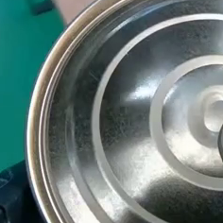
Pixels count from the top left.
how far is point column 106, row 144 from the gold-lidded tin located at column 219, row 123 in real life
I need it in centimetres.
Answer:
Roughly 3 centimetres.
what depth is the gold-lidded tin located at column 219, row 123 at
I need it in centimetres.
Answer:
Estimated at 8 centimetres.
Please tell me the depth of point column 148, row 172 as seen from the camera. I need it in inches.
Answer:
Its depth is about 3 inches.
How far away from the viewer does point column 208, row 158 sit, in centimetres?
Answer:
About 8 centimetres.
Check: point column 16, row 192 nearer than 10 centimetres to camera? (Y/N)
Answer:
Y
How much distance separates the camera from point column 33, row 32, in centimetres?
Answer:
Depth: 34 centimetres.
